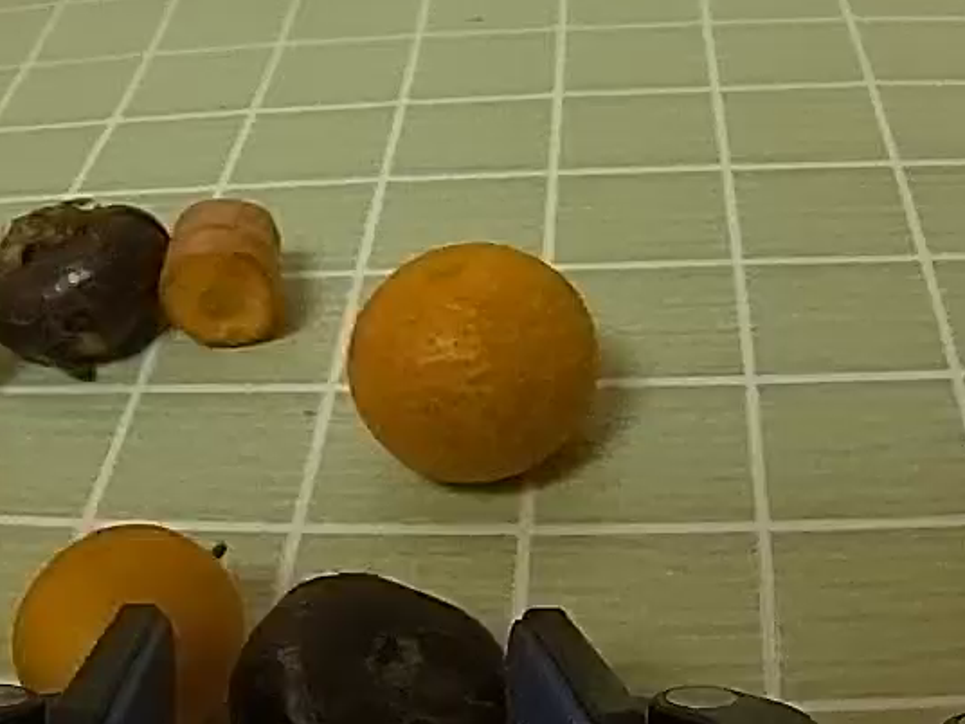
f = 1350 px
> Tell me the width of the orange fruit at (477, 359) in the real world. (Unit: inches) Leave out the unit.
1.5
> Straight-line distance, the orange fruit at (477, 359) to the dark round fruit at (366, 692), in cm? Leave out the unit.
6.1
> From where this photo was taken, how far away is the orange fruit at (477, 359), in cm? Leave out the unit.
20.3
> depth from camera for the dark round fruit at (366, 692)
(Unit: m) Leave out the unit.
0.159
